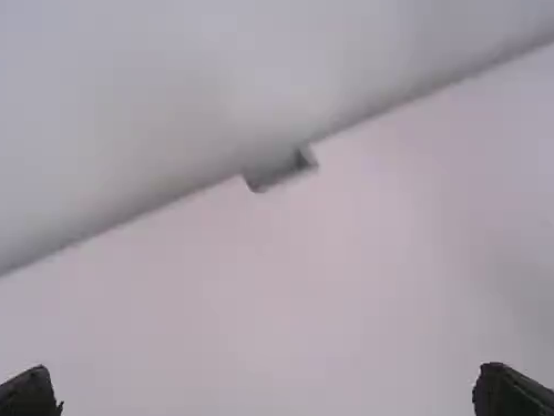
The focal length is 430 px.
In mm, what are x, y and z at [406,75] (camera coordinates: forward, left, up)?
(439, -128, 130)

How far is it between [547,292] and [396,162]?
15.7 cm

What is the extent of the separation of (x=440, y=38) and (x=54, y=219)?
39.7 centimetres

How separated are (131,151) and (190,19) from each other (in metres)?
0.12

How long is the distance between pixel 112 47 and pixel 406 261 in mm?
263

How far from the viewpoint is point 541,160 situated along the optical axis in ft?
1.22

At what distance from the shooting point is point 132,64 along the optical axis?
320mm

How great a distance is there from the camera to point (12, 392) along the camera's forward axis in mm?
76

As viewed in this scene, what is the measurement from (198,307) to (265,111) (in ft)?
0.61

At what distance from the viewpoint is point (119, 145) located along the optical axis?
1.175 feet

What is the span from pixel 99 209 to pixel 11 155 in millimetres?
87

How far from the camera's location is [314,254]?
339 millimetres

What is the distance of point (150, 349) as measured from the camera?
0.996ft

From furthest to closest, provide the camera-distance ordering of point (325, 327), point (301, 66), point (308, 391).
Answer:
point (301, 66) > point (325, 327) > point (308, 391)

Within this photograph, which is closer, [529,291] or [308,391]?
[308,391]

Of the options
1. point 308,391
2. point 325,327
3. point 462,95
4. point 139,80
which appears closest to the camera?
point 308,391

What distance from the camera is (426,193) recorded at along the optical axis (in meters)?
0.36

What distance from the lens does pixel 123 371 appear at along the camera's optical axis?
29.6cm

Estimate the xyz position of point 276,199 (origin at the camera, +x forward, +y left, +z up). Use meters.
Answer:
(0.380, 0.001, 0.007)

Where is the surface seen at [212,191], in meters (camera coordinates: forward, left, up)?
(0.396, 0.059, 0.015)

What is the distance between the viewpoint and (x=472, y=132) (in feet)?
1.32

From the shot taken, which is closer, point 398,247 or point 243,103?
point 398,247

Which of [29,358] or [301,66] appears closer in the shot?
[29,358]
